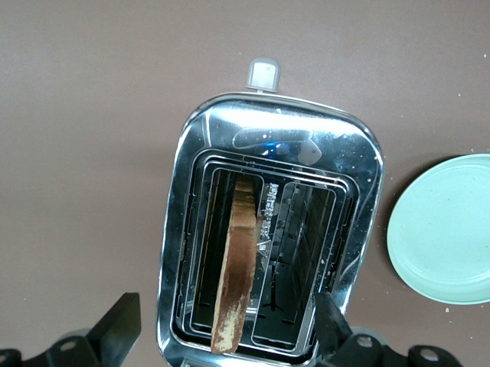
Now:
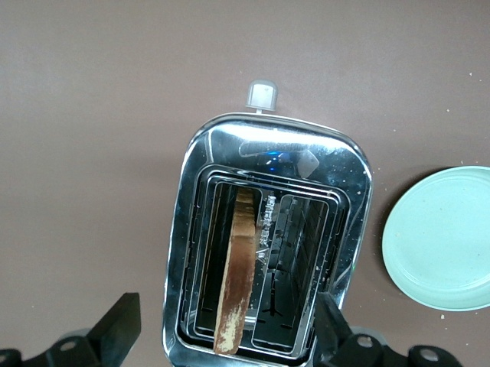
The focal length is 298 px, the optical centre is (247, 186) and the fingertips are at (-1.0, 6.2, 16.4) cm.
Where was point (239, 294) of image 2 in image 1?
[239, 290]
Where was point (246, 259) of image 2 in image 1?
[247, 252]
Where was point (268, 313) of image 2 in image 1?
[268, 308]
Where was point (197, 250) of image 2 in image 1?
[193, 242]
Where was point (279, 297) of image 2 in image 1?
[280, 291]
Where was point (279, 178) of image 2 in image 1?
[282, 164]
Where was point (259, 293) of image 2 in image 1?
[259, 288]
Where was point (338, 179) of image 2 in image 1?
[347, 165]
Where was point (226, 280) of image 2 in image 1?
[224, 275]
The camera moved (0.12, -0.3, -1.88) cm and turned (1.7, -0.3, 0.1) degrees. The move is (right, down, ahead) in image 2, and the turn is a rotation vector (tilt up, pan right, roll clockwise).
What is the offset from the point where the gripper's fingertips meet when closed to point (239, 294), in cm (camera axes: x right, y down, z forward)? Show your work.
Same point in image 1: (239, 290)
Lens distortion: small
With the camera's turn undone = (239, 290) rotated by (-1.7, 0.3, -0.1) degrees = (241, 300)
Disparity in y = 300 − 294 = 6 px, too small to triangulate
Estimated depth ≈ 19.7 cm
Right of the camera = (x − centre x) × depth ÷ focal length = (239 − 247) × 19.7 ÷ 298 = -0.5 cm
Down from the camera = (y − centre y) × depth ÷ focal length = (294 − 186) × 19.7 ÷ 298 = 7.1 cm
Offset = (right, down, depth) − fingertips = (-0.5, 7.1, 19.7) − (-1.0, 6.2, 16.4) = (0.5, 0.9, 3.3) cm
Between the fingers? no
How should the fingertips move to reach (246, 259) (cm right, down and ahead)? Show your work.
Same point in image 1: (247, 252)
Lens distortion: small
With the camera's turn undone = (247, 252) rotated by (-1.7, 0.3, -0.1) degrees = (249, 261)
Disparity in x = 249 − 246 = 3 px, too small to triangulate
Estimated depth ≈ 20.3 cm
Right of the camera = (x − centre x) × depth ÷ focal length = (246 − 247) × 20.3 ÷ 298 = -0.1 cm
Down from the camera = (y − centre y) × depth ÷ focal length = (259 − 186) × 20.3 ÷ 298 = 5.0 cm
Offset = (right, down, depth) − fingertips = (-0.1, 5.0, 20.3) − (-1.0, 6.2, 16.4) = (0.9, -1.2, 3.9) cm
Between the fingers? no
